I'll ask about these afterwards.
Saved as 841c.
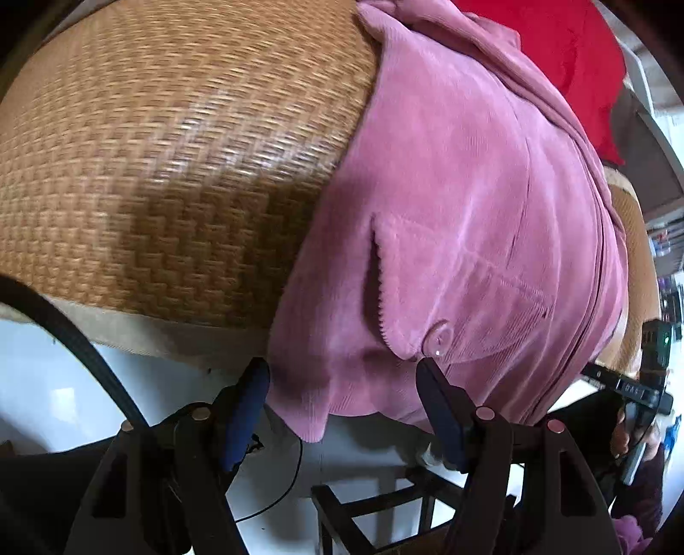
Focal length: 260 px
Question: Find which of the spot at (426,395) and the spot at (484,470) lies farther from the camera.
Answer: The spot at (426,395).

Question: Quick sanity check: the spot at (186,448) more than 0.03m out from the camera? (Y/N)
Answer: Y.

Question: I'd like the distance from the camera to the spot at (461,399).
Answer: About 0.08m.

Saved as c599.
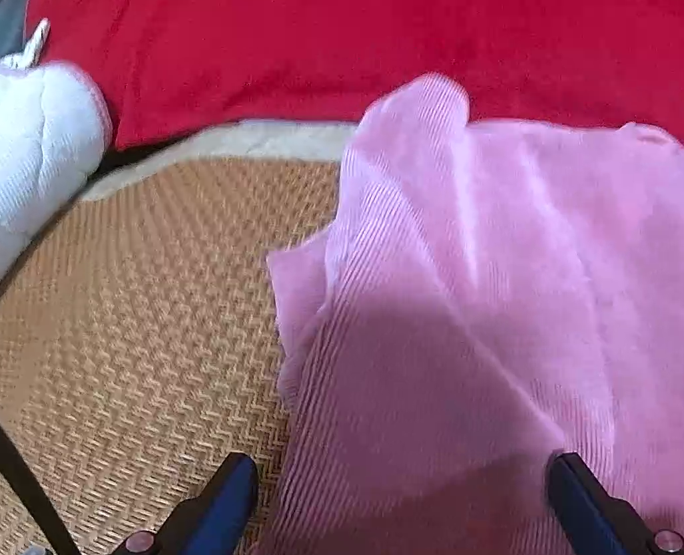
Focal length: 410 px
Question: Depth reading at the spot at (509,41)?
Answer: About 0.29m.

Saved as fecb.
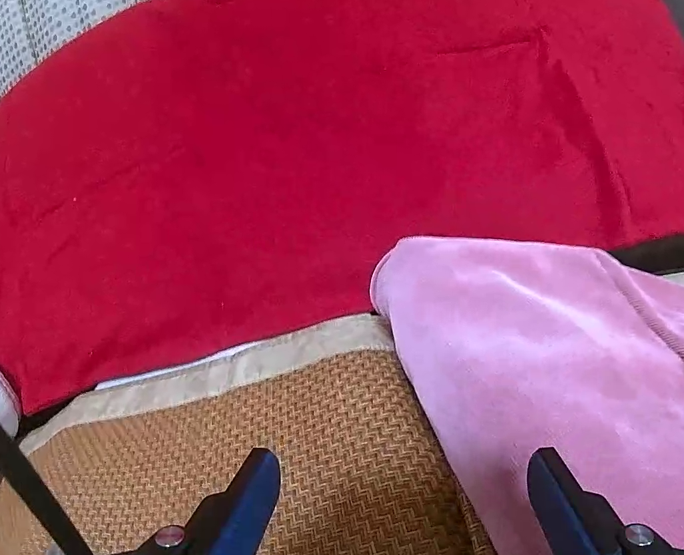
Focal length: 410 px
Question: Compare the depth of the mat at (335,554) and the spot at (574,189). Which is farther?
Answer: The spot at (574,189).

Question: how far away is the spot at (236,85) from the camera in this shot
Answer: About 0.45m.

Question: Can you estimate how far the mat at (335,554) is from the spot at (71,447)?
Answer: About 0.33m.

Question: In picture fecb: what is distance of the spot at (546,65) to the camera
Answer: About 0.40m.

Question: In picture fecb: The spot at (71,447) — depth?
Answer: About 0.34m.

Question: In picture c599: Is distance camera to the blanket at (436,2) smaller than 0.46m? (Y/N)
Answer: Y.

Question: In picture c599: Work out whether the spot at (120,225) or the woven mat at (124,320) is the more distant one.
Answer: The spot at (120,225).

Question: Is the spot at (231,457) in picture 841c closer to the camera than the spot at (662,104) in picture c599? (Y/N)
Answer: Y.

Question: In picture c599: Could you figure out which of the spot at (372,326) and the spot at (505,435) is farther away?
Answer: The spot at (372,326).

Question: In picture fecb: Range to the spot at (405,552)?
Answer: About 0.18m.

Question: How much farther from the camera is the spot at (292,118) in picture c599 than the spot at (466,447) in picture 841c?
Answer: 0.28m.

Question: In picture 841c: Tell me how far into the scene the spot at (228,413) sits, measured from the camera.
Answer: About 0.07m.

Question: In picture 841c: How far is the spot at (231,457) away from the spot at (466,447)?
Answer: About 0.07m.

